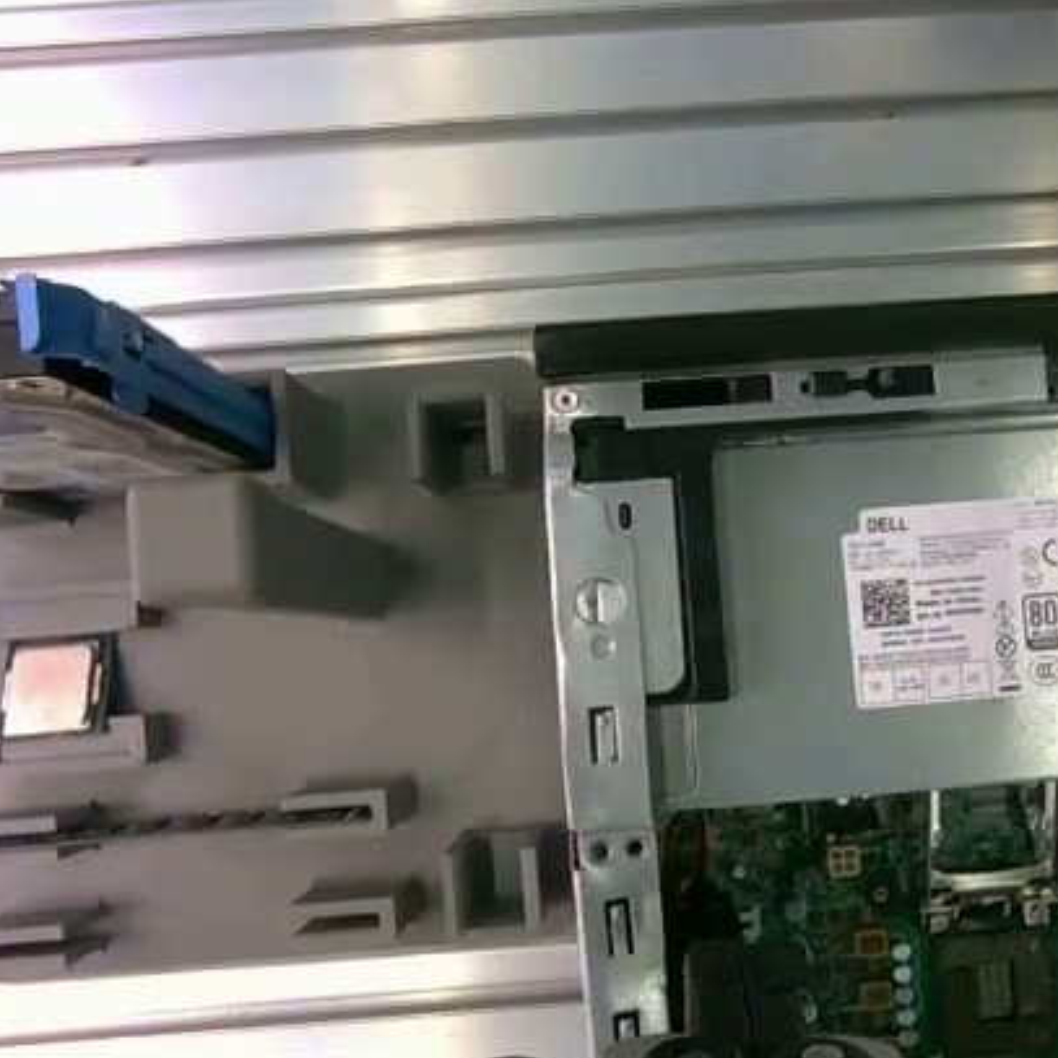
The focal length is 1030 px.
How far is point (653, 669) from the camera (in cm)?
20.8
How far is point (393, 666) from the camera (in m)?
0.367
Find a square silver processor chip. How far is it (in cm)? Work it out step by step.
Position in the image: (53, 682)
Edge pixels: (3, 688), (102, 688)
Size in the image = 102 - 3 = 99 px
Physical size ≈ 3.4 cm
Distance = focal length · physical size / size in the image = 1030 · 3.4 / 99 = 35.4 cm
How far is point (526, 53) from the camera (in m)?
0.384
